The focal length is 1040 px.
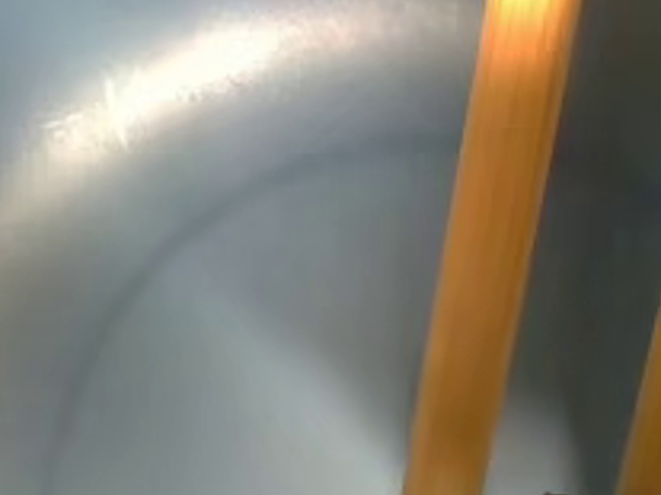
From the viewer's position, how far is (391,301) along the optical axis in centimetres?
13.4

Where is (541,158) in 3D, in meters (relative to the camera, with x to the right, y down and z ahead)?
(0.018, -0.008, 0.086)

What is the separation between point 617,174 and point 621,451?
0.033m

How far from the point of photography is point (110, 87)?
136 millimetres

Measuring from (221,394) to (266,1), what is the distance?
0.053 m

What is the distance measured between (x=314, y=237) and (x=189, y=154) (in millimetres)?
20

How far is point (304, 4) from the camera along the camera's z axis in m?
0.125

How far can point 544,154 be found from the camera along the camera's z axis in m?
0.086

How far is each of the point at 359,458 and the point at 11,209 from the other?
58mm

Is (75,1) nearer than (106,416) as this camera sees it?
Yes

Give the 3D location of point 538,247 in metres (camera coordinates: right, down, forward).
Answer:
(0.025, 0.000, 0.125)

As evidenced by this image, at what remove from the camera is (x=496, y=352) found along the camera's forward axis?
9.2cm

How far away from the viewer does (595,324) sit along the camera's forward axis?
0.123 meters

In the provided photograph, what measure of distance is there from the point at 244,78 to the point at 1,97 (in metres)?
0.030

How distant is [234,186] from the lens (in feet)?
0.464

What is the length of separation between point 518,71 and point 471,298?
20 mm

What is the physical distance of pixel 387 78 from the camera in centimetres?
13.0

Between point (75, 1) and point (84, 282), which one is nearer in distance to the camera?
point (75, 1)

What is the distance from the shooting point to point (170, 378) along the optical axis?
145 mm

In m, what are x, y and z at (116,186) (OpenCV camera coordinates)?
(-0.029, -0.008, 0.143)
